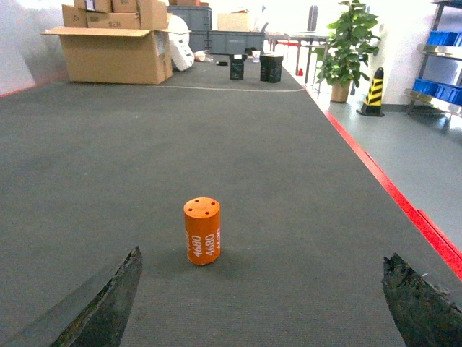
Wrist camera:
Prompt: Forward gap along the tool axis between gripper tips and the orange cap?
A) 13.0cm B) 19.6cm
Response: B

Prompt: For alignment with the orange cap, would you move the gripper left or right?
A) right B) left
Response: B

